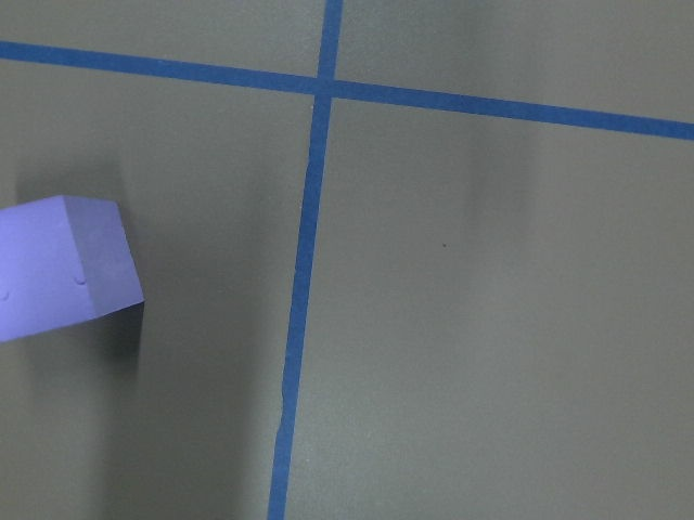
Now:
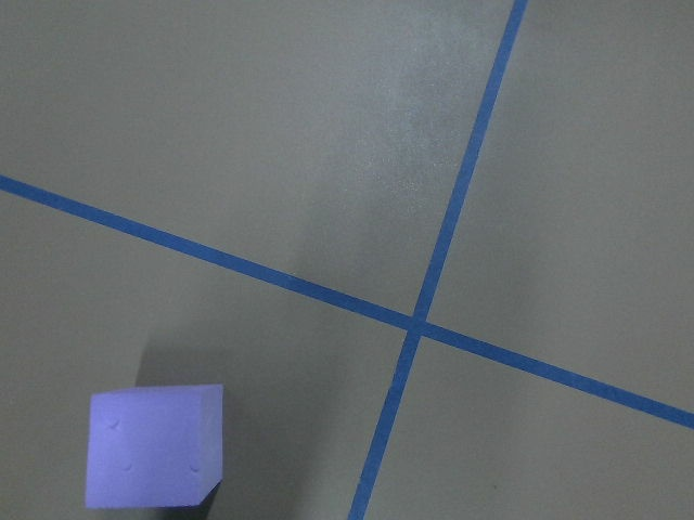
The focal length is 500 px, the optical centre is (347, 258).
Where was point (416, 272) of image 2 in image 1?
[311, 21]
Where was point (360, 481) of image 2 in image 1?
[296, 271]
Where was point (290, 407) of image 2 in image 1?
[199, 211]
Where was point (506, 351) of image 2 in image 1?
[435, 93]
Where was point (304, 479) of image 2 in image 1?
[234, 283]
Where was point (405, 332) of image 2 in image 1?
[312, 97]
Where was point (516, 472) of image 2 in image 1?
[466, 225]
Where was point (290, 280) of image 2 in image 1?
[161, 65]
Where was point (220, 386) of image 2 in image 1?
[112, 203]
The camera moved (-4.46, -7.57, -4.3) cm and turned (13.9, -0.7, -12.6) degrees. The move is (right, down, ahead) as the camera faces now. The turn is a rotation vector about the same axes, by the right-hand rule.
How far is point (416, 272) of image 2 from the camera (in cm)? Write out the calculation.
In image 1: (311, 21)
Lens distortion: small
Corrected for the turn = (311, 21) rotated by (-13.9, 0.7, 12.6) degrees = (355, 155)
Disparity in y = 155 − 272 = -117 px
Pixels from centre = 155 − 258 = -103 px
Depth = (focal length × move down − pixels from centre × move ahead) / disparity = (500 × (-7.57) − (-103) × (-4.3)) / (-117) = (-3785 − 442.9) / (-117) = -4227.9 / (-117) = 36.1 cm
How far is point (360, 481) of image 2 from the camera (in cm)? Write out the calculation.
In image 1: (296, 271)
Lens distortion: small
Corrected for the turn = (296, 271) rotated by (-13.9, 0.7, 12.6) degrees = (285, 383)
Disparity in y = 383 − 481 = -98 px
Pixels from centre = 383 − 258 = 125 px
Depth = (focal length × move down − pixels from centre × move ahead) / disparity = (500 × (-7.57) − 125 × (-4.3)) / (-98) = (-3785 − (-537.5)) / (-98) = -3247.5 / (-98) = 33.1 cm
